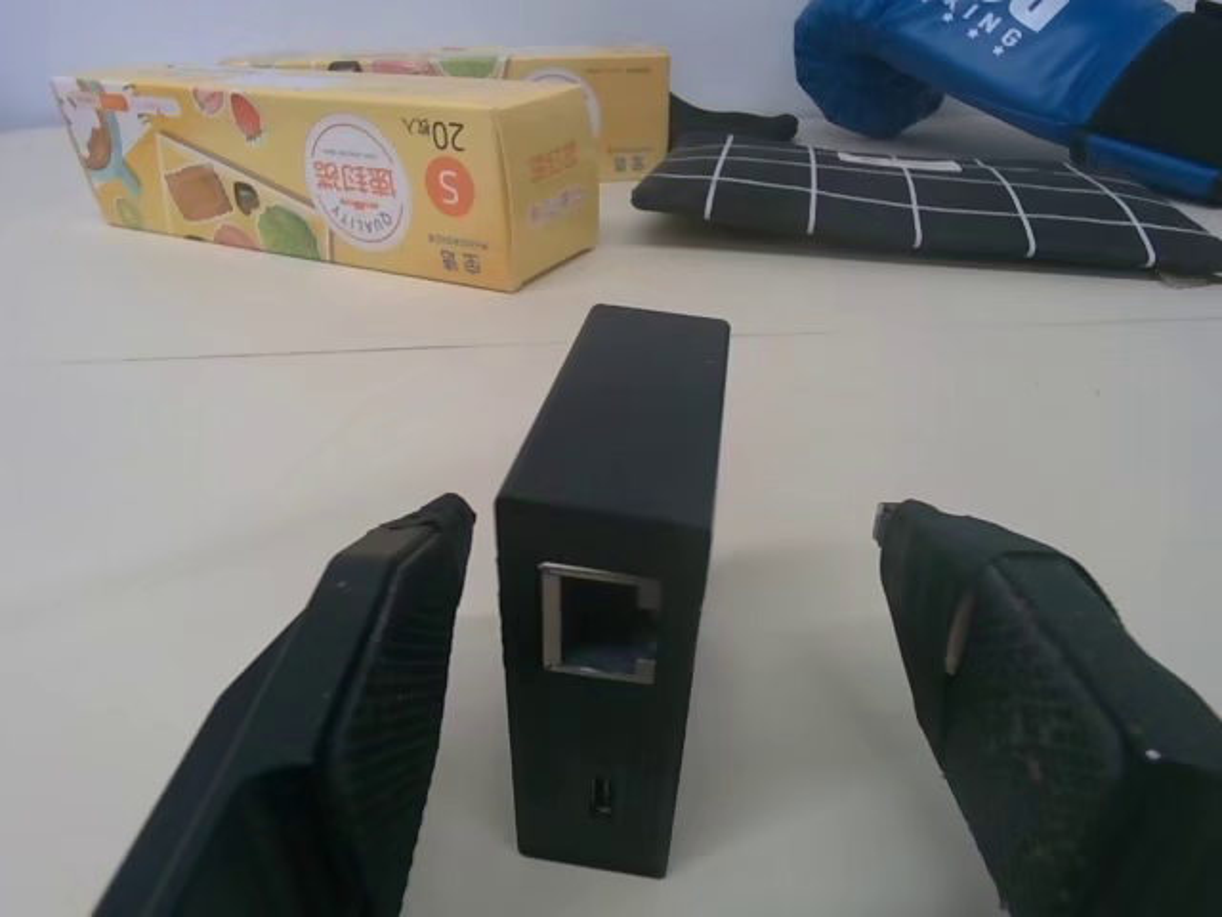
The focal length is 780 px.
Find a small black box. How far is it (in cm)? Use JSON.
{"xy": [604, 505], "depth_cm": 7.5}
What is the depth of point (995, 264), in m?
0.32
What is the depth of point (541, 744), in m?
0.09
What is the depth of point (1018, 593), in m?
0.07
